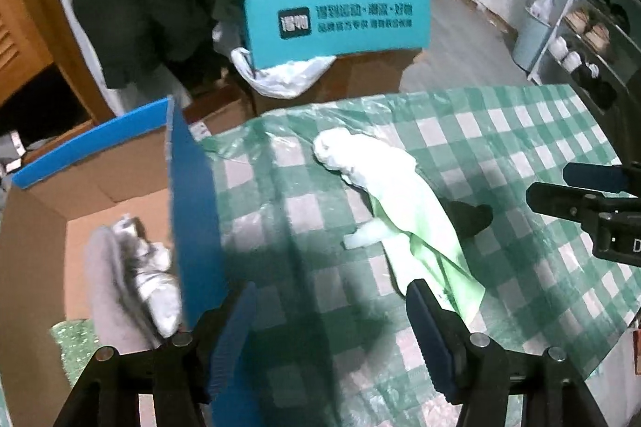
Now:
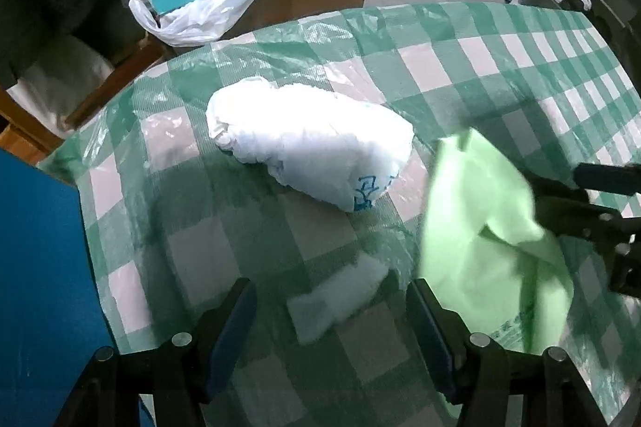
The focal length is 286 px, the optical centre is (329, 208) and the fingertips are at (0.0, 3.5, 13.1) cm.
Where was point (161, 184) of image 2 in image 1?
[283, 173]
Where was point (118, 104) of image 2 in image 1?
[251, 126]
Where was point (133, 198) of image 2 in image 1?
[263, 178]
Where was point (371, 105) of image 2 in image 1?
[398, 149]
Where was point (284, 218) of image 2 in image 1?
[348, 201]
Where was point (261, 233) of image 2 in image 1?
[336, 206]
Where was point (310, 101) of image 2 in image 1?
[368, 143]
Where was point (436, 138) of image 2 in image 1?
[433, 173]
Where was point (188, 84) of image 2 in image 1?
[298, 125]
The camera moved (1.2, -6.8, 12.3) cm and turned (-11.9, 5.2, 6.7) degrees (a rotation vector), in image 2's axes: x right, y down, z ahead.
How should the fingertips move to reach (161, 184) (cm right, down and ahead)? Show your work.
Same point in image 1: (283, 173)
Lens distortion: too large to triangulate
Estimated depth ≈ 12.7 cm
Right of the camera ≈ -8.5 cm
Down from the camera ≈ -1.2 cm
Offset = (right, down, depth) - fingertips = (-8.5, -1.2, 12.7) - (0.0, 3.5, 13.1) = (-8.5, -4.7, -0.4) cm
Would closing now pinch that exact spot? no
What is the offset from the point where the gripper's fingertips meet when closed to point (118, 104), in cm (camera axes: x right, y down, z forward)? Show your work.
Same point in image 1: (251, 126)
Lens distortion: too large to triangulate
Estimated depth ≈ 13.4 cm
Right of the camera ≈ -13.2 cm
Down from the camera ≈ -6.5 cm
Offset = (right, down, depth) - fingertips = (-13.2, -6.5, 13.4) - (0.0, 3.5, 13.1) = (-13.2, -10.0, 0.3) cm
Would closing now pinch that exact spot? no
